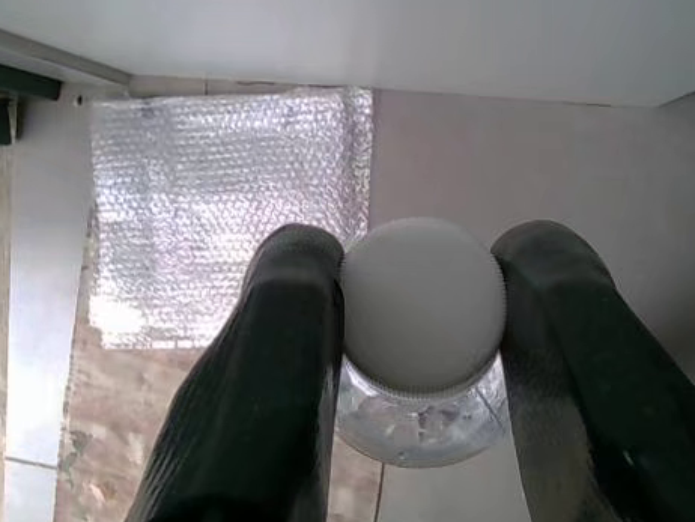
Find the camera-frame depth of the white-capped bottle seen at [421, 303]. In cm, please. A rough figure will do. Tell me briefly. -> The white-capped bottle seen at [421, 303] sits about 9 cm away.
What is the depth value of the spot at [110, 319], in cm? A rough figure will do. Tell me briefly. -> 73 cm or so.
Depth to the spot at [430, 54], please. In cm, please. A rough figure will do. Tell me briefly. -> Close to 47 cm.
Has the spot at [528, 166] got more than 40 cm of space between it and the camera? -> yes
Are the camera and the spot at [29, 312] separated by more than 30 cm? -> yes
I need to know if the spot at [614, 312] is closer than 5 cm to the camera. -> no
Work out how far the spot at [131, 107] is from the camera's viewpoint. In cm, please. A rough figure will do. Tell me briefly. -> Maybe 69 cm.
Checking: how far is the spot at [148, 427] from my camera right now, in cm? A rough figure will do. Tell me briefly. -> It's roughly 75 cm from the lens.
